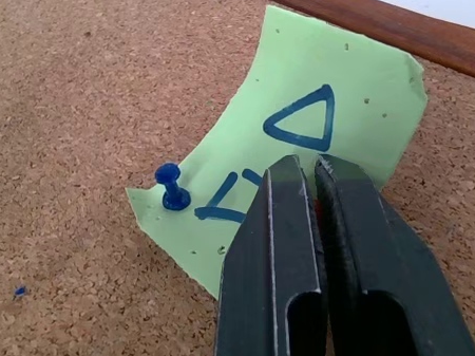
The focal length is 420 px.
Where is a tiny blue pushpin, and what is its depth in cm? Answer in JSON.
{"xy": [176, 197], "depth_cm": 10.9}
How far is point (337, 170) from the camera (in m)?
0.093
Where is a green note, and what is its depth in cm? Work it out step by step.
Position in the image: (324, 89)
Endpoints: (189, 273), (369, 39)
Apparent size = √((369 - 189)² + (273 - 39)²) = 295 px
Actual size ≈ 7.1 cm
Distance from the camera = focal length × actual size / apparent size = 420 × 7.1 / 295 = 10.1 cm
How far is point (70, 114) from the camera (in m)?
0.141
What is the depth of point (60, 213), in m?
0.116
